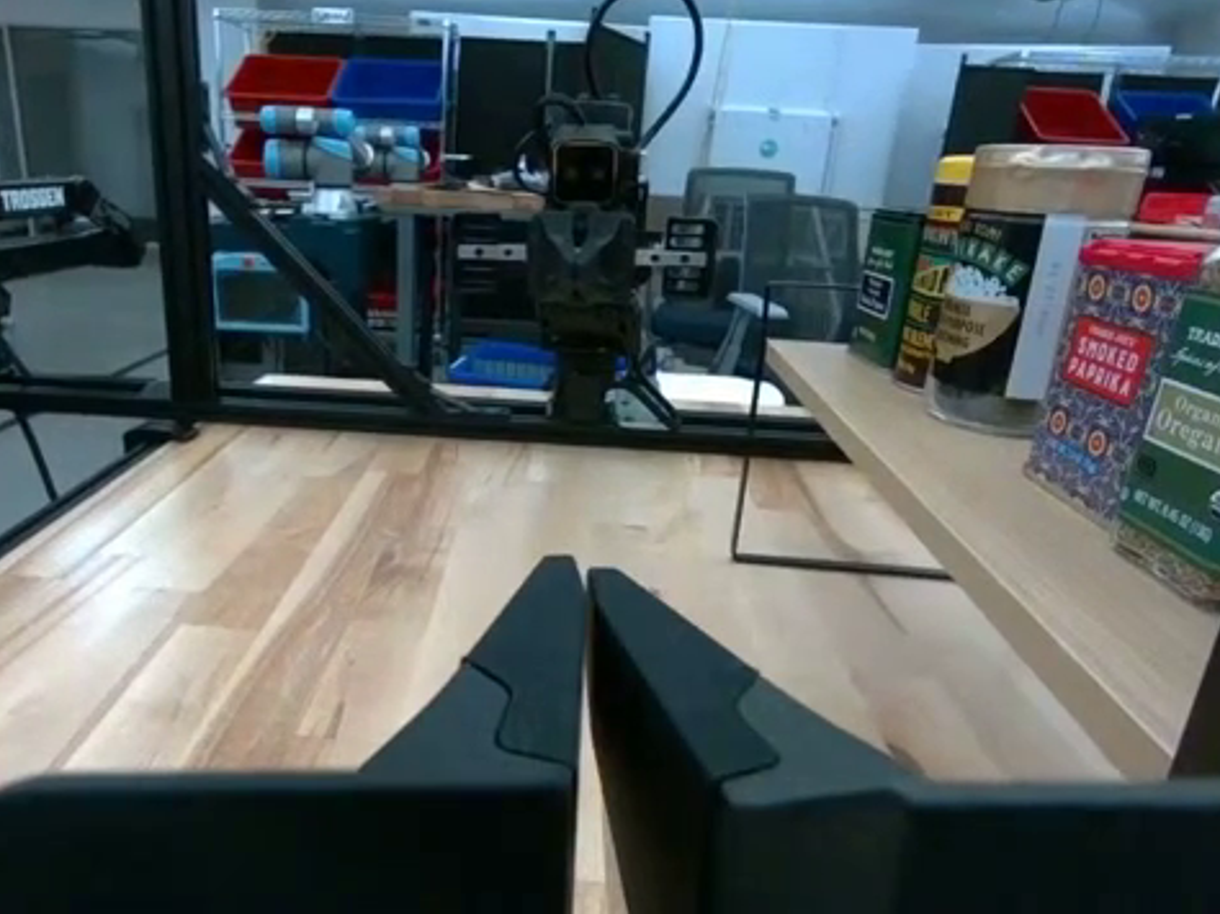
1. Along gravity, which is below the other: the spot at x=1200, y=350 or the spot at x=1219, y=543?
the spot at x=1219, y=543
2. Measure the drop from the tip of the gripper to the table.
19.8 cm
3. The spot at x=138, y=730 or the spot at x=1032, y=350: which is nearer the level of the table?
the spot at x=138, y=730
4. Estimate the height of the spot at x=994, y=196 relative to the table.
24.3 cm
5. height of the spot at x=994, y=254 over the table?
22.2 cm
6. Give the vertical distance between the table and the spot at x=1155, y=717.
15.7 cm
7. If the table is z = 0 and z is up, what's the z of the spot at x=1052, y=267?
22.0 cm
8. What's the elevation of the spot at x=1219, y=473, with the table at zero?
18.9 cm
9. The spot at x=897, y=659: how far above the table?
0.0 cm
